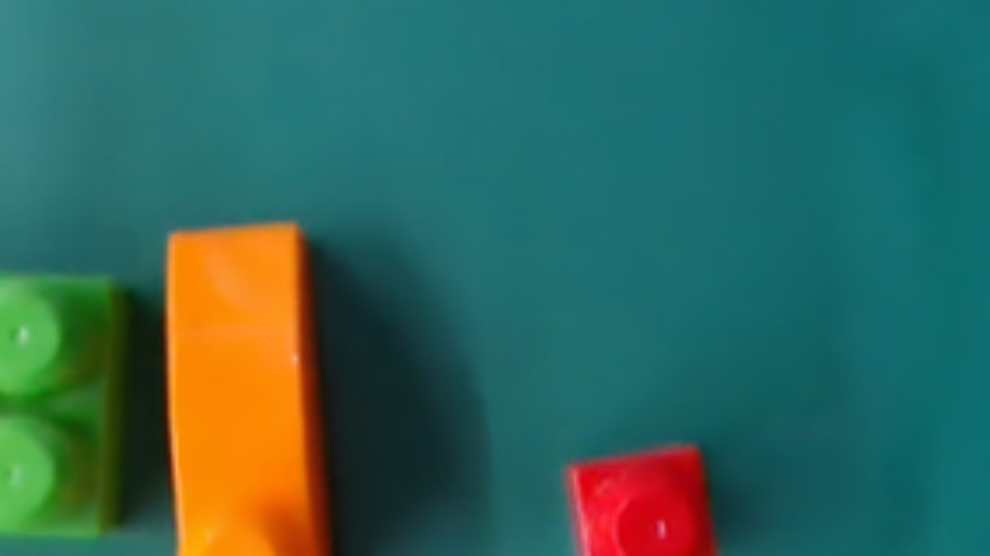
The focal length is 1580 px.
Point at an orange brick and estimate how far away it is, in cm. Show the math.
Location: (243, 347)
Opposite edges: (172, 435), (318, 424)
Size in pixels = √((318 − 172)² + (435 − 424)²) = 146 px
Real size ≈ 3.4 cm
Distance = focal length × real size ÷ size in pixels = 1580 × 3.4 ÷ 146 = 36.8 cm
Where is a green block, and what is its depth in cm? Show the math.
Location: (47, 319)
Opposite edges: (37, 532), (49, 277)
Size in pixels = √((49 − 37)² + (532 − 277)²) = 255 px
Real size ≈ 6.0 cm
Distance = focal length × real size ÷ size in pixels = 1580 × 6.0 ÷ 255 = 37.2 cm
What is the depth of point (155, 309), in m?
0.407
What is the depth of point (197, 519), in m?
0.364
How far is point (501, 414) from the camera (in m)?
0.412
